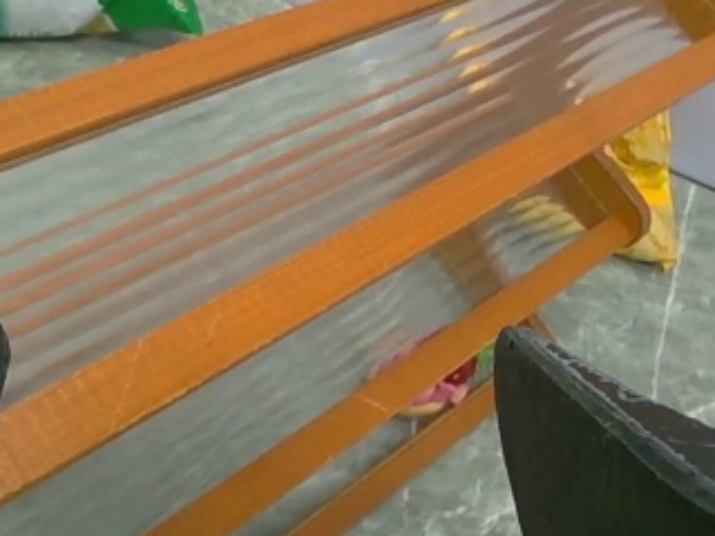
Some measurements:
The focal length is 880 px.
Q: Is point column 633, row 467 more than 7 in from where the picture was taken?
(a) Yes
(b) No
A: b
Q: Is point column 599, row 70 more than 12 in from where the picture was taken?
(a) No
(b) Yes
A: b
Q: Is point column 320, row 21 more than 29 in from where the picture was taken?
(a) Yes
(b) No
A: b
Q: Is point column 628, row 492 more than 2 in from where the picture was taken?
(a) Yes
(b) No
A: a
